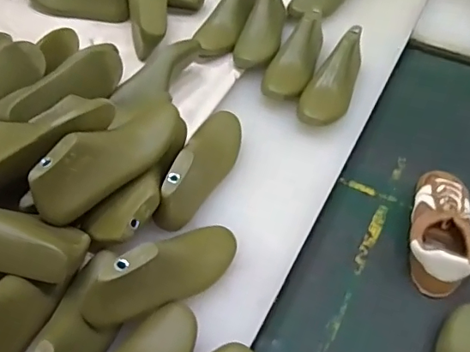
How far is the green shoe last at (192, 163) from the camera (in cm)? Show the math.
Edge pixels: (237, 117), (156, 224)
Real size: about 20.1 cm
Size in the image = sqrt((237 - 156)^2 + (224 - 117)^2) = 134 px
Focal length: about 490 px
Depth = focal length * real size / size in the image = 490 * 20.1 / 134 = 73.5 cm
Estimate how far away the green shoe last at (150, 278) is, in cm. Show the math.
Edge pixels: (80, 306), (236, 242)
Real size: about 21.2 cm
Size in the image = sqrt((236 - 80)^2 + (306 - 242)^2) = 169 px
Depth = focal length * real size / size in the image = 490 * 21.2 / 169 = 61.5 cm
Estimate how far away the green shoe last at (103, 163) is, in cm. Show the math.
Edge pixels: (33, 203), (174, 106)
Real size: about 22.9 cm
Size in the image = sqrt((174 - 33)^2 + (203 - 106)^2) = 171 px
Depth = focal length * real size / size in the image = 490 * 22.9 / 171 = 65.6 cm
